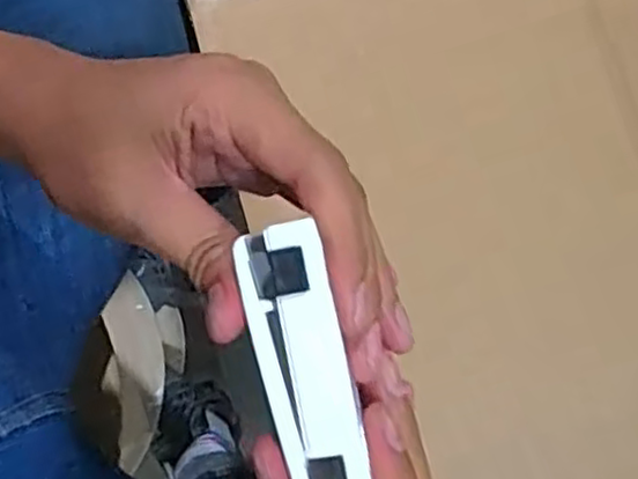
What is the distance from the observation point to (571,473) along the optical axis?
51.4cm

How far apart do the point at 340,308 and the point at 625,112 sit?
14.59 inches

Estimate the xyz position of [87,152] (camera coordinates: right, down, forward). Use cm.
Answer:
(-8.0, -3.0, 26.0)

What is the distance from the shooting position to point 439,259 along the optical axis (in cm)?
50.3

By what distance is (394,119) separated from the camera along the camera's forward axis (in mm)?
518

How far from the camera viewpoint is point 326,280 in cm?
22.9

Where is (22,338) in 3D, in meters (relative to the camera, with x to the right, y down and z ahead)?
(-0.167, 0.054, 0.438)

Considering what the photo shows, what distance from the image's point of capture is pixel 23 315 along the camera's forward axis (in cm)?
44.0

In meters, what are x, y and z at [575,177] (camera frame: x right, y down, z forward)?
(0.163, -0.043, 0.518)

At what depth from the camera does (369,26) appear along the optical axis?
20.34 inches

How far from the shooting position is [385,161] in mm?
514

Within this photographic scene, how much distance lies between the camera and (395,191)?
511 mm

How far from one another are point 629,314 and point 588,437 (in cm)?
8.0

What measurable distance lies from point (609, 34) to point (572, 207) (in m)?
0.123

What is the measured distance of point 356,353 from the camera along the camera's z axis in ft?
0.773

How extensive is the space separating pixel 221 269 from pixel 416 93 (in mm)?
313
